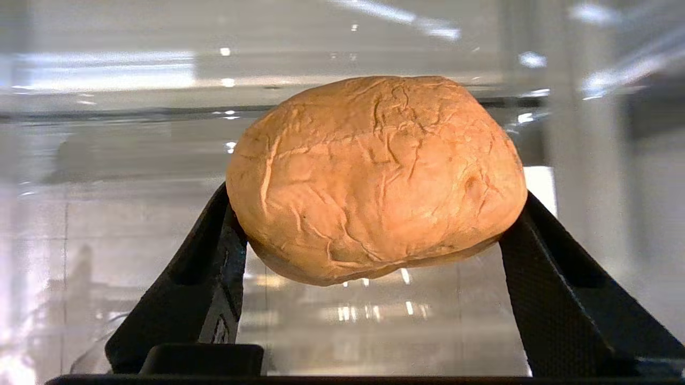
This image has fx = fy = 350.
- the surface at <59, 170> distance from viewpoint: 0.304 meters
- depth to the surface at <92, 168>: 0.305 meters
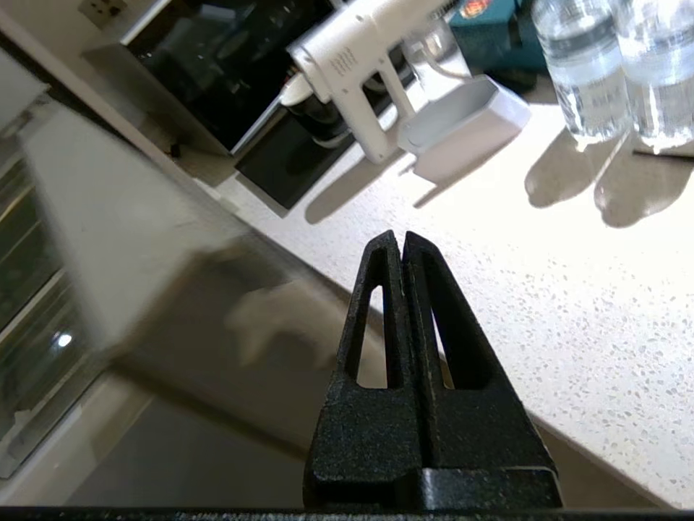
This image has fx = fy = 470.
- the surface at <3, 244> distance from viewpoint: 0.698 meters
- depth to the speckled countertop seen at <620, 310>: 0.373 meters
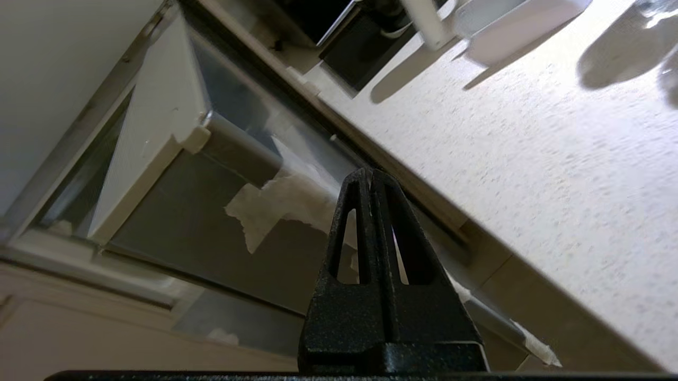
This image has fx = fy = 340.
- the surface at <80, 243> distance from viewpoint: 0.756 meters
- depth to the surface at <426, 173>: 0.454 meters
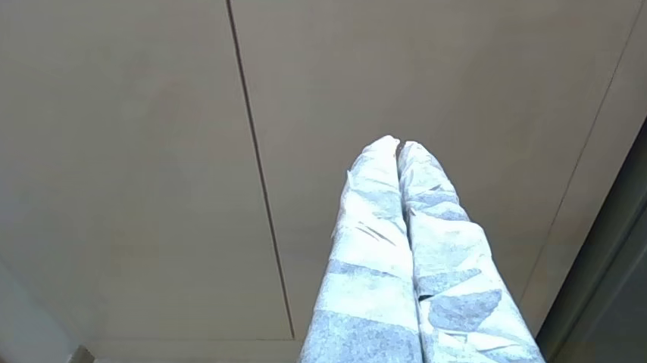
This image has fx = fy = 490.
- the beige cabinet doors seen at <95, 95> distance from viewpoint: 0.646 meters
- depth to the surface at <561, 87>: 0.600 meters
